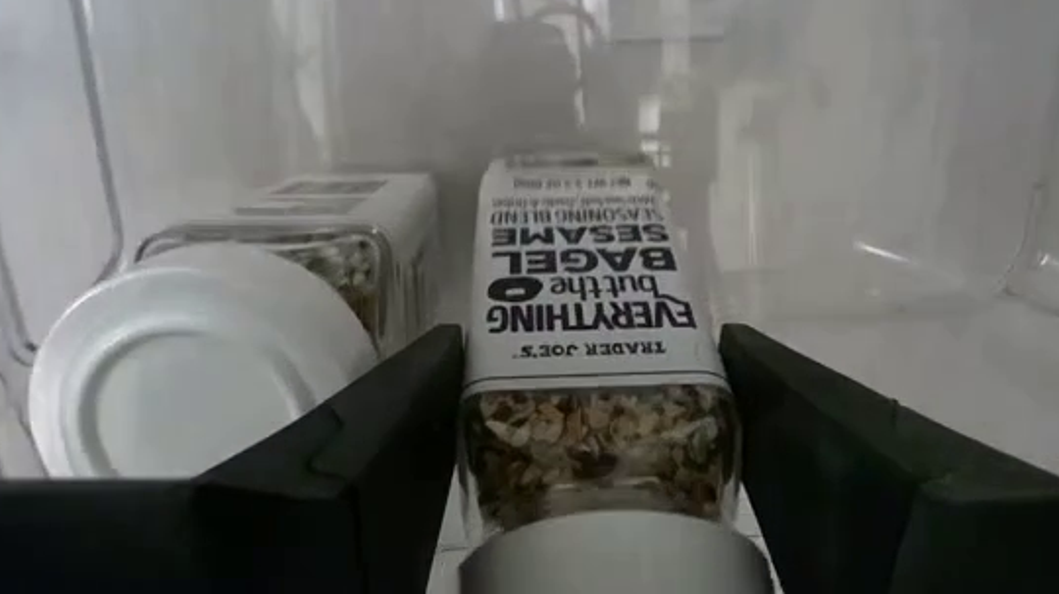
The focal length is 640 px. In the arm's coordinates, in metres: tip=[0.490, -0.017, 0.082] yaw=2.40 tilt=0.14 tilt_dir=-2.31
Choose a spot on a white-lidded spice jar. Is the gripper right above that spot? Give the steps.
White-lidded spice jar: pixel (599, 408)
Where the gripper would land: (598, 357)
Error right in the image ≈ -0.002 m
Error up in the image ≈ 0.004 m
Image right, in the arm's axes = (cos(yaw), sin(yaw)) = (cos(2.40), sin(2.40)) = (-0.737, 0.675)
Image up, in the arm's axes = (-sin(yaw), cos(yaw)) = (-0.675, -0.737)
Move = error right × image right + error up × image up = -0.002 × (-0.737, 0.675) + 0.004 × (-0.675, -0.737) = (-0.001, -0.004) m
Target = tip + move = (0.490, -0.017) + (-0.001, -0.004) = (0.489, -0.021) m
Length of the move = √((-0.001)² + (-0.004)²) = 0.004 m
Lined up (within 0.02 m)? 0.004 < 0.02, so yes
